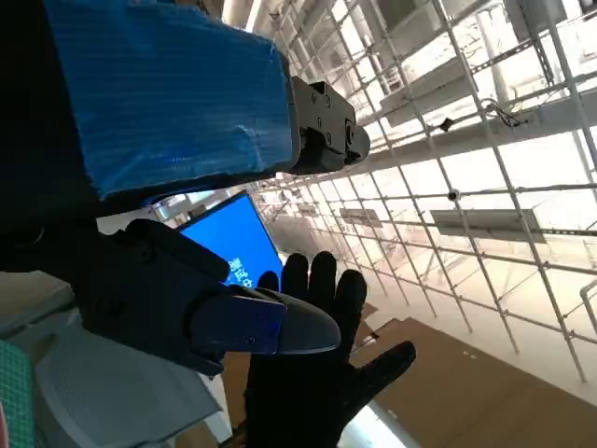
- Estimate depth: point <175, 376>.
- 1.04 m
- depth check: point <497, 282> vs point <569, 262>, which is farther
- Point <497, 282>
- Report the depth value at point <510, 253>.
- 3.02 m
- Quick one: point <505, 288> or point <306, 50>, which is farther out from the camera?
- Point <306, 50>
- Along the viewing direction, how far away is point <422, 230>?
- 3.90 m
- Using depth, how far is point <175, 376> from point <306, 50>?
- 3.97 m
